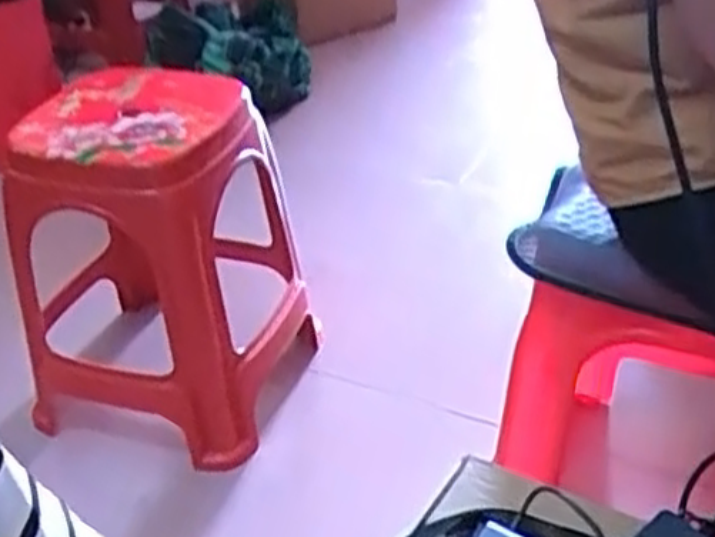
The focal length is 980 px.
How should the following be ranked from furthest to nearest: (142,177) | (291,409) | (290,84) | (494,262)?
(290,84)
(494,262)
(291,409)
(142,177)

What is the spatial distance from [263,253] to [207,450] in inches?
13.93

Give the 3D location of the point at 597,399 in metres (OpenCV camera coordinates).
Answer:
(0.335, 0.182, 1.372)

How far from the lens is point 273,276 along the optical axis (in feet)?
5.060

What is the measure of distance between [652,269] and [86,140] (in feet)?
2.285

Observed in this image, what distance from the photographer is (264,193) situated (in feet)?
4.697

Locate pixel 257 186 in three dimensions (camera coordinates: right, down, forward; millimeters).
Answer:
(-146, -120, 1432)

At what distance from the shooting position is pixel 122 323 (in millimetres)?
1653

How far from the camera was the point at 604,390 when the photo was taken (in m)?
1.340

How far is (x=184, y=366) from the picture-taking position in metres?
1.268

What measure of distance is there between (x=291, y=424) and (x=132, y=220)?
1.765 feet

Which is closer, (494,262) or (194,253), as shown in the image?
(194,253)

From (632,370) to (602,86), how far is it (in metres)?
0.716

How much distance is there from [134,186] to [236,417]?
349mm

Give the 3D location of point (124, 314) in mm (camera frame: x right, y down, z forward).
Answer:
(-392, 78, 1652)

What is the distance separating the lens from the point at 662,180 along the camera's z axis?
0.712m

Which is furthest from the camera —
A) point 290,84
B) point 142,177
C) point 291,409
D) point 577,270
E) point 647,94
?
point 290,84

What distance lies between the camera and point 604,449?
134.5 centimetres

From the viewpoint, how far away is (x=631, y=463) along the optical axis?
1.315 meters

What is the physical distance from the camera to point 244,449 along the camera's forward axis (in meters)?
1.326

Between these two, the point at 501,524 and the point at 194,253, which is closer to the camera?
the point at 501,524

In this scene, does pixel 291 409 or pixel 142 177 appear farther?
pixel 291 409

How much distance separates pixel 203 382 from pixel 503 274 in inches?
30.61
